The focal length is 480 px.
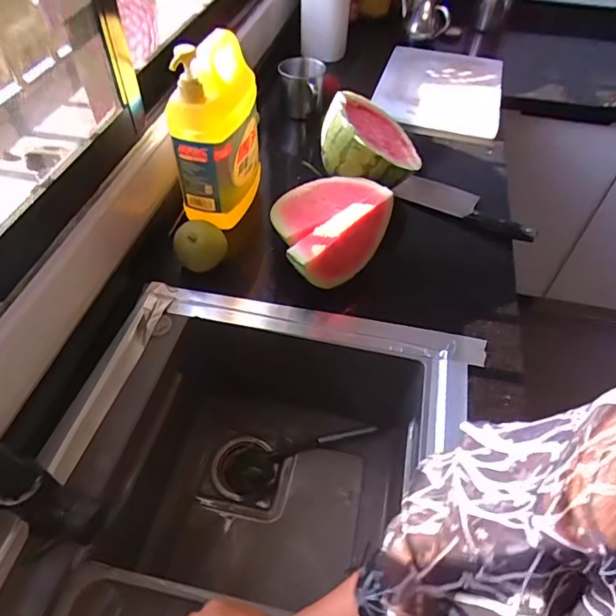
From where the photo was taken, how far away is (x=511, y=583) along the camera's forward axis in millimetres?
276

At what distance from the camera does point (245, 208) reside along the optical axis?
0.825 m

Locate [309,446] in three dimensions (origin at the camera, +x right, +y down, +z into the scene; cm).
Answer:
(0.3, 24.0, 82.4)

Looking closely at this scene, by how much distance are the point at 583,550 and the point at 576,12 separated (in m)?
1.435

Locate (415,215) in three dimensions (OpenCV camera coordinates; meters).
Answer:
(0.206, -0.178, 0.913)

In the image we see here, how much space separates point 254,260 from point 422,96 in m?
0.643

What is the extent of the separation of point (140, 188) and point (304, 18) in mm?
907

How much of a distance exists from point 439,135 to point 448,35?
407 millimetres

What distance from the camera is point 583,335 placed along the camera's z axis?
1.850 m

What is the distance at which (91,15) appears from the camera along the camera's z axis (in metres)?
0.590

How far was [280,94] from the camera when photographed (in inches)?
41.40

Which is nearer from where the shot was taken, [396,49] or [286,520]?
[286,520]

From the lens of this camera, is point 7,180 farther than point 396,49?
No

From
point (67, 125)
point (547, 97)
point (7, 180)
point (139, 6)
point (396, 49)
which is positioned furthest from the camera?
point (396, 49)

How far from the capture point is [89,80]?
2.174ft

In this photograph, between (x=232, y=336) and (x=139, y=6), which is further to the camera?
(x=139, y=6)

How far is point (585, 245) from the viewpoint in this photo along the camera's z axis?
157.2 centimetres

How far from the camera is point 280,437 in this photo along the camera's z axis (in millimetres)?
844

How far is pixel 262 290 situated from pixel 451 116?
2.373 ft

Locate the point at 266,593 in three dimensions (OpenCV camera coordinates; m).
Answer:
(-0.058, 0.404, 0.674)

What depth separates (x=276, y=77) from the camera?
3.358 ft

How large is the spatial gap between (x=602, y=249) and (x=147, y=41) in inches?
58.13

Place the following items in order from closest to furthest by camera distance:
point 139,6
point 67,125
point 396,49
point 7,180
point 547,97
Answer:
point 7,180, point 67,125, point 139,6, point 547,97, point 396,49
